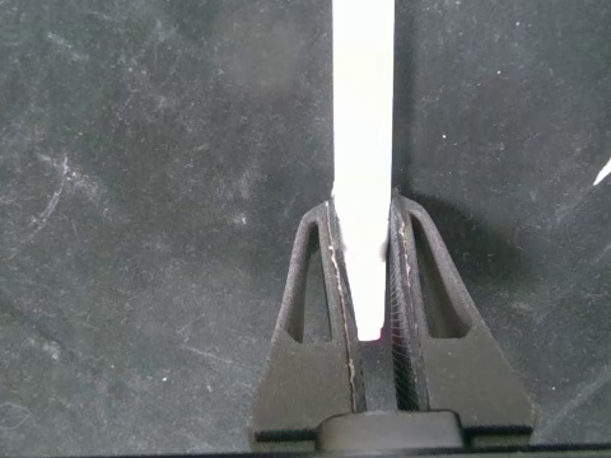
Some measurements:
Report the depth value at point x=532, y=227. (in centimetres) 11.9 cm.
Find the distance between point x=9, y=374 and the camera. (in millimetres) 154 mm.
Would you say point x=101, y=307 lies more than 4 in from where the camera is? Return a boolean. True
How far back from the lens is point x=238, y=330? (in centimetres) 13.8 cm.
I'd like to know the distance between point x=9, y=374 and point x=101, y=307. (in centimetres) 4.7 cm.
